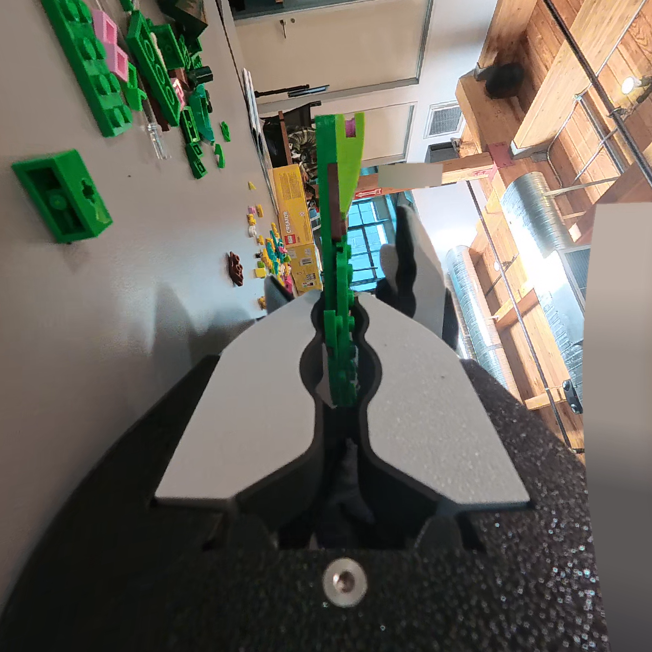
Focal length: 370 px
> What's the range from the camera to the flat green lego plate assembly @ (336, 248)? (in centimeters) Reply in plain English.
The estimated depth of the flat green lego plate assembly @ (336, 248) from the camera is 11.9 cm.
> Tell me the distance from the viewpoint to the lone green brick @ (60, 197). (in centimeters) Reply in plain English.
The distance between the lens and the lone green brick @ (60, 197) is 7.7 cm.
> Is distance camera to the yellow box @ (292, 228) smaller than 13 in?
No
